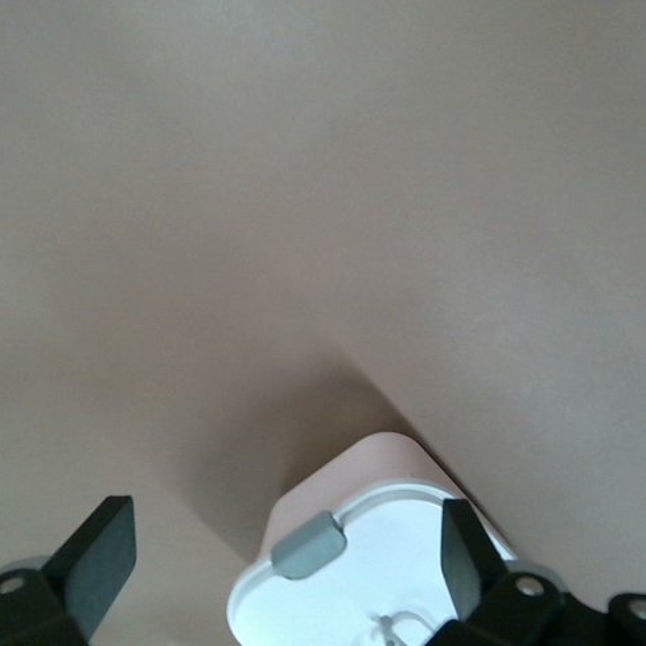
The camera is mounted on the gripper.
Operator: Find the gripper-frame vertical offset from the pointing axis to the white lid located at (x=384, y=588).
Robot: down: 0.178 meters
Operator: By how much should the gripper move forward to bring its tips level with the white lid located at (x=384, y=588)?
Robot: 0.255 meters
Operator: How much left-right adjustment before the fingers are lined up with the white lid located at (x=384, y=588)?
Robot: right: 0.063 meters
